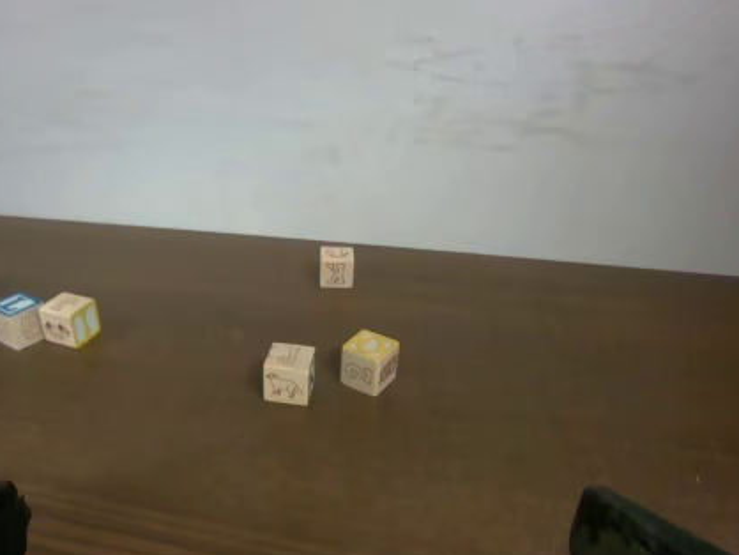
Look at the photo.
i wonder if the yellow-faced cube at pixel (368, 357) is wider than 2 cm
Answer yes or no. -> Yes.
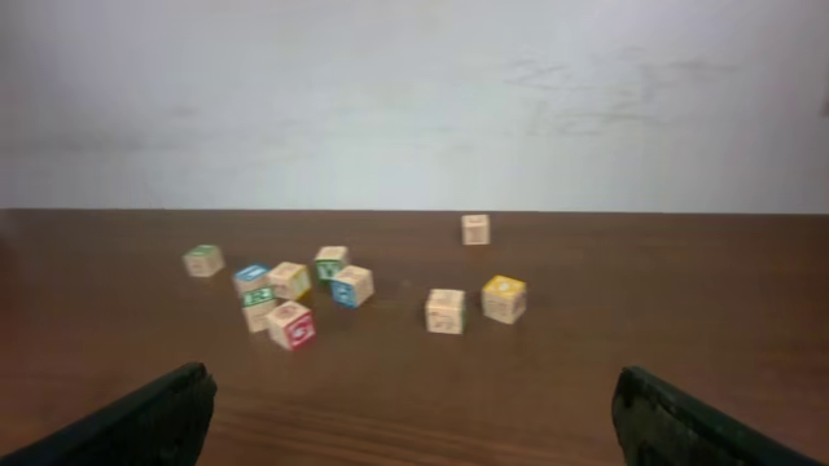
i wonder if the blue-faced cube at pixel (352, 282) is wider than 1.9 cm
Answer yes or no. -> Yes.
